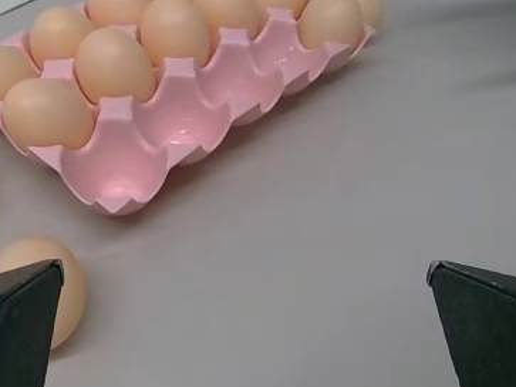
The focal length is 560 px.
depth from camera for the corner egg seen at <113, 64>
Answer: about 27.6 centimetres
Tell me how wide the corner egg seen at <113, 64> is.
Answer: about 3.8 centimetres
